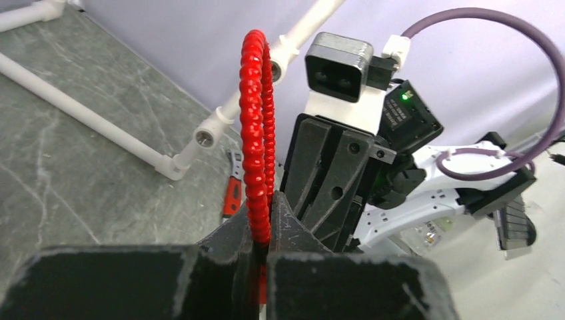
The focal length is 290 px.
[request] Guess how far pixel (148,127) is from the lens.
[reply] Around 57.7 cm.
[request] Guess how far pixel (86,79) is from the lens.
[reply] Around 54.3 cm.
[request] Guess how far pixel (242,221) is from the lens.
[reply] Around 10.0 cm.
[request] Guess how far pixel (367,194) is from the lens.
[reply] Around 22.8 cm.
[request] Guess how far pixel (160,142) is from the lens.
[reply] Around 57.3 cm.
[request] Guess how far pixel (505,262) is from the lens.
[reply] Around 124.6 cm.
